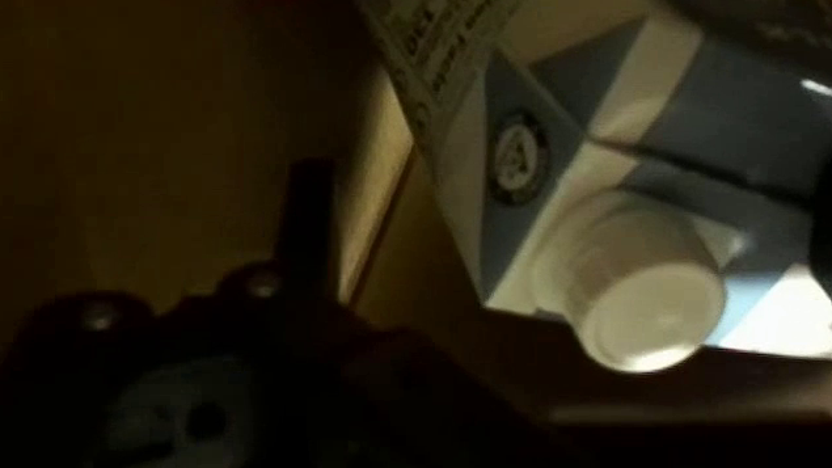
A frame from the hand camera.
**Question:** Can you tell whether the white cap @ (626, 275) is broader than 10 mm? Yes or no?
**Answer:** yes

